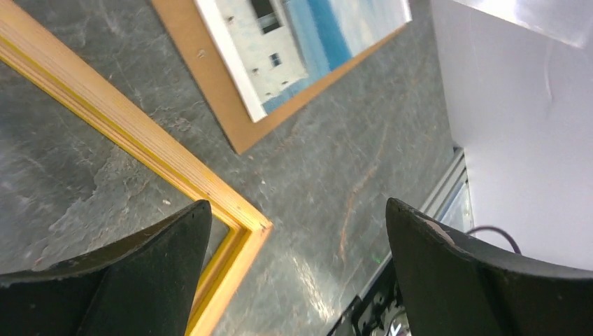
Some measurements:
Query: how much distance between gripper fingers and the plain brown backing board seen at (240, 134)
(Unit: centimetres) Tell me briefly.
Result: About 10.4 centimeters from the plain brown backing board.
